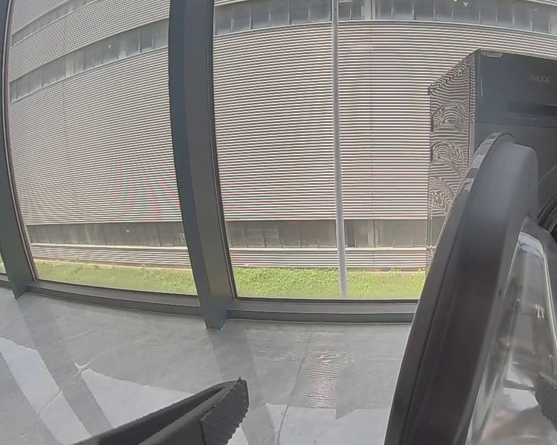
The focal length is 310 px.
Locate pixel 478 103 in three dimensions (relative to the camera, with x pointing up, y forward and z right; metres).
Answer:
(0.198, 0.402, 0.305)

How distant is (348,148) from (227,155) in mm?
464

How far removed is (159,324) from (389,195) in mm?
1109

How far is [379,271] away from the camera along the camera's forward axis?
1136mm

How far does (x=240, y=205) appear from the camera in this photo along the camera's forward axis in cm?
124.7

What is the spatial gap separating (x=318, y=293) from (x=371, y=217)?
38.7 cm

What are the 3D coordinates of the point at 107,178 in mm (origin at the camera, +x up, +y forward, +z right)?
(197, 1429, -802)

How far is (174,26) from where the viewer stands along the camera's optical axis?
3.224 feet

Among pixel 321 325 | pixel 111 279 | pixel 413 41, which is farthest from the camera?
pixel 111 279

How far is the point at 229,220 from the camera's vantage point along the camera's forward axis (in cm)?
128.5

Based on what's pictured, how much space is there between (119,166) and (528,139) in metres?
1.506

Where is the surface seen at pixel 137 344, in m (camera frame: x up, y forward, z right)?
(-0.474, 1.219, -0.589)

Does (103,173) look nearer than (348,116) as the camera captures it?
No

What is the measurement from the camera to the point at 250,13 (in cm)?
105.2

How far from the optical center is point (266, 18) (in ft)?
3.401

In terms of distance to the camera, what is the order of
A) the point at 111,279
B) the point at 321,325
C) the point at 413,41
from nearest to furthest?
the point at 413,41, the point at 321,325, the point at 111,279

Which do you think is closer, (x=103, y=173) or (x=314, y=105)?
(x=314, y=105)

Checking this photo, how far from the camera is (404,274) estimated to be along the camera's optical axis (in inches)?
43.64

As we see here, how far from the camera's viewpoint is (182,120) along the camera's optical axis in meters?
1.058

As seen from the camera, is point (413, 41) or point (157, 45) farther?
point (157, 45)

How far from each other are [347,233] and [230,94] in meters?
0.684

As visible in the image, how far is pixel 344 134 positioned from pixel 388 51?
0.329 metres

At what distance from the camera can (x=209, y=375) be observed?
99.6 centimetres
